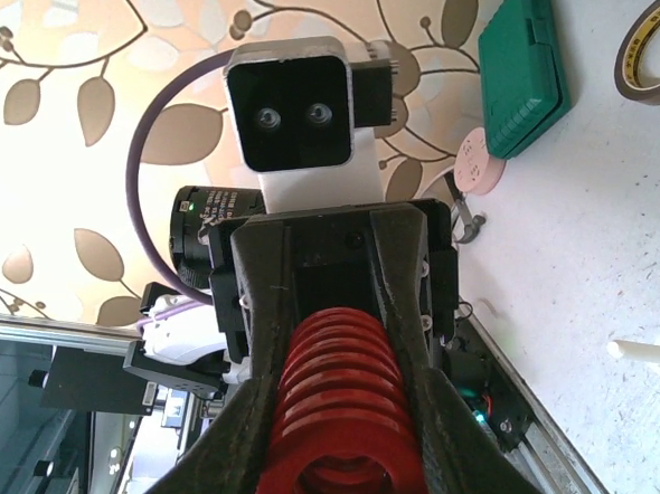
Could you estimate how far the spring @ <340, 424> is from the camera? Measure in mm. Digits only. 78
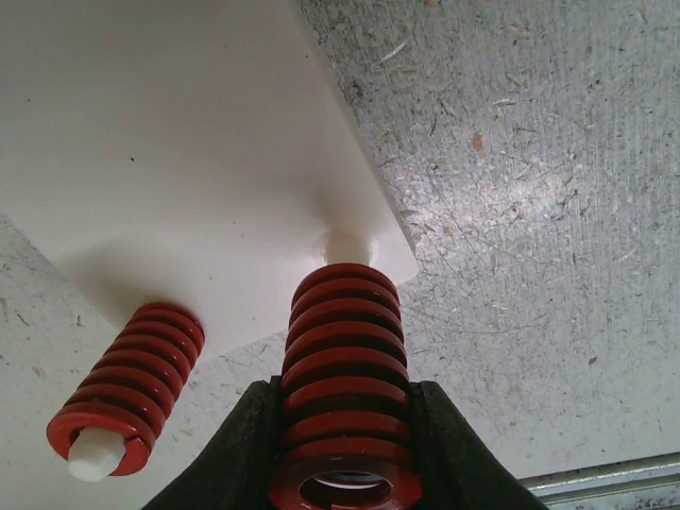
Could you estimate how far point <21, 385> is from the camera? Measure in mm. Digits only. 204
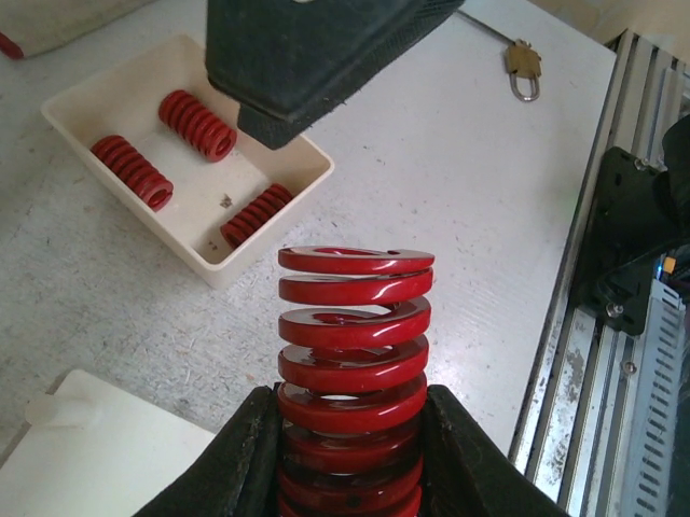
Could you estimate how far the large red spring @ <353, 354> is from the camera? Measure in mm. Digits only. 81
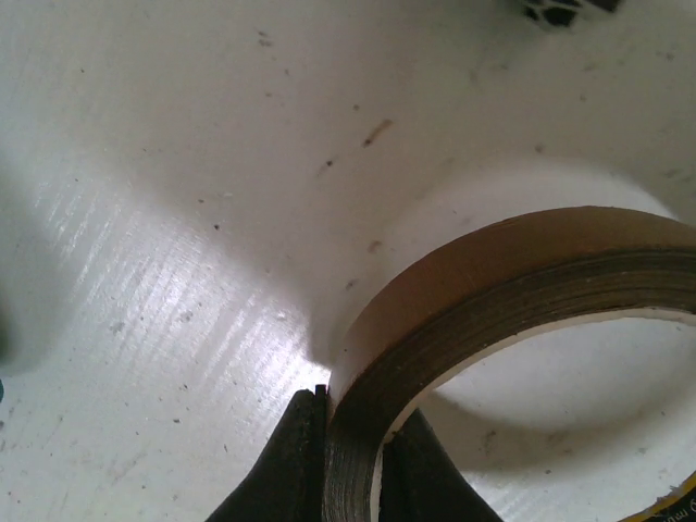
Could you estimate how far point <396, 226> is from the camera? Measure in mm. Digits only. 99
